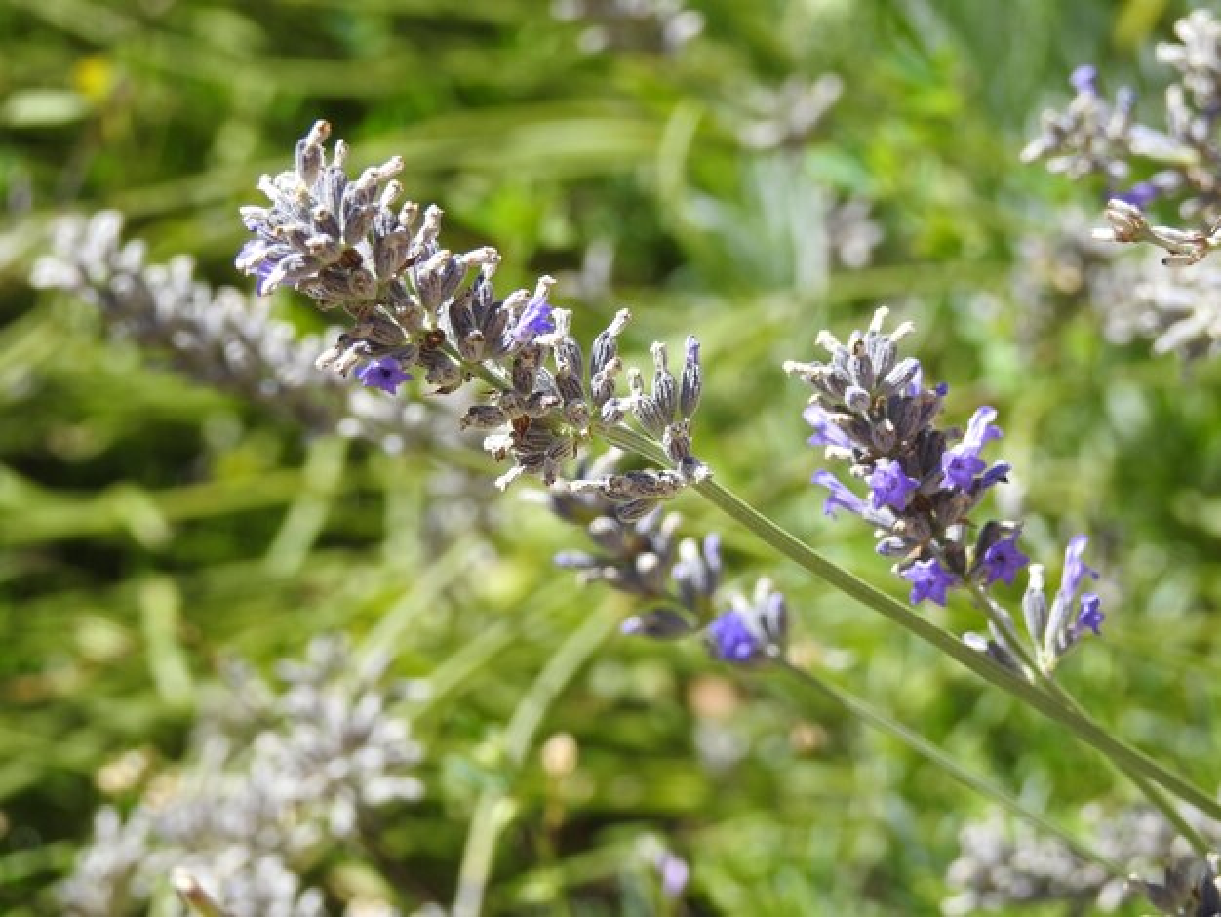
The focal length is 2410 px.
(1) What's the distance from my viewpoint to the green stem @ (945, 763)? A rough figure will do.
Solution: about 214 millimetres
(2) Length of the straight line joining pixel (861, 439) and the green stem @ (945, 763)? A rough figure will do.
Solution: about 38 millimetres
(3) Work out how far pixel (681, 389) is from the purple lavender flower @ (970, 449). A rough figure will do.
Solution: about 24 millimetres
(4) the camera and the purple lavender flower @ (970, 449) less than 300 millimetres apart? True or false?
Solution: true
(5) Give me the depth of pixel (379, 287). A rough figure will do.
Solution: about 182 millimetres
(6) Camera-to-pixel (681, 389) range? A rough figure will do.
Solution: about 192 millimetres
